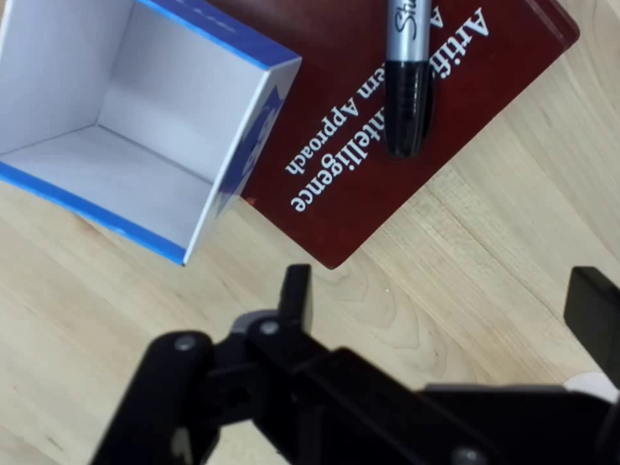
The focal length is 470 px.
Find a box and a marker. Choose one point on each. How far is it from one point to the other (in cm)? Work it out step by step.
Box: at (181, 97), depth ~ 26.1 cm
Marker: at (408, 84), depth ~ 23.7 cm
Difference in the image plane ~ 12.2 cm
Depth difference = 26.1 - 23.7 = 2.4 cm
Total distance = sqrt(difference in the image plane**2 + depth difference**2) = sqrt(12.2**2 + 2.4**2) = 12.4 cm
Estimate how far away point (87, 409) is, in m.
0.394
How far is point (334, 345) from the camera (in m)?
0.366
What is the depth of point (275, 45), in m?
0.240
